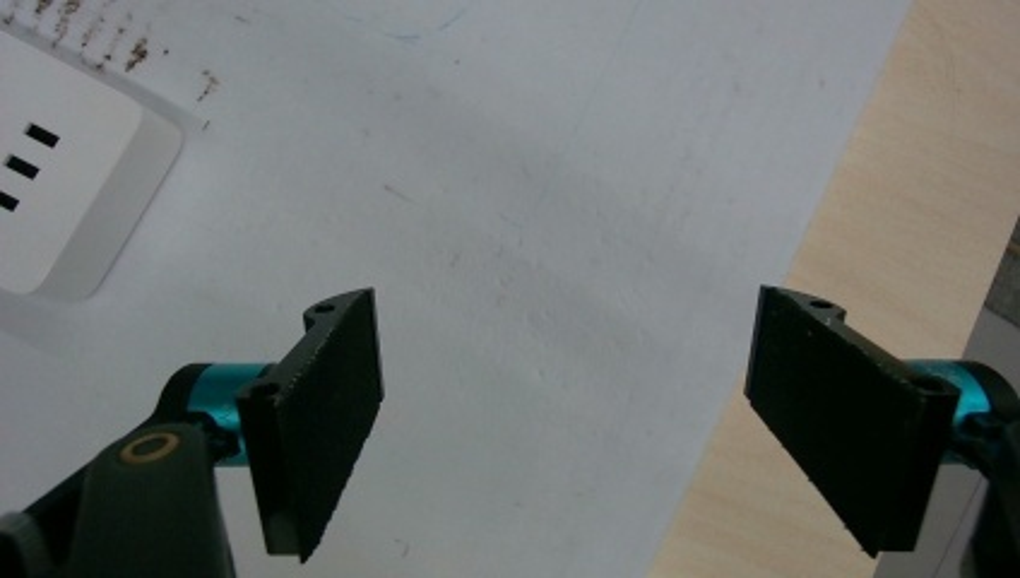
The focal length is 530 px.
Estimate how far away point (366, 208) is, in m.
0.234
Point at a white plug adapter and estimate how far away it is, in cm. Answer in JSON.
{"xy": [90, 148], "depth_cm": 19.8}
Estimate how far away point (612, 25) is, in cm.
24.9
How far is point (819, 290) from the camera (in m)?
0.251
